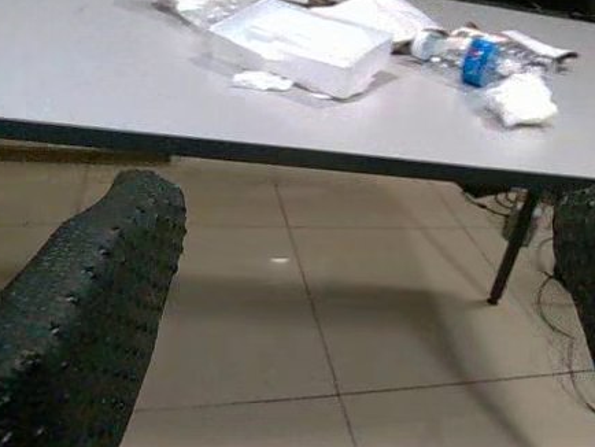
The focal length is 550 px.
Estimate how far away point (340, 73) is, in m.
0.467
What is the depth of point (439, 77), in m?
0.590
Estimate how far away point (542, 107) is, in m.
0.508
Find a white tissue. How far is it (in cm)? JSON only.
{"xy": [520, 100], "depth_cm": 50.1}
